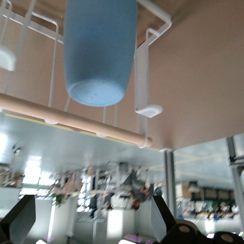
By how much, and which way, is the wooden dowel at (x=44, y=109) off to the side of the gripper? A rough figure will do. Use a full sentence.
The side-to-side move that centers the gripper on the wooden dowel at (x=44, y=109) is 5 cm left.
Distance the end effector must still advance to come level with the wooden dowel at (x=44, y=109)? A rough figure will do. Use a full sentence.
The remaining forward travel before the fingers are even with the wooden dowel at (x=44, y=109) is 4 cm.
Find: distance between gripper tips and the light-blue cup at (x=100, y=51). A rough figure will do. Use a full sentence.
From the end effector fingertips to the light-blue cup at (x=100, y=51) it is 13 cm.
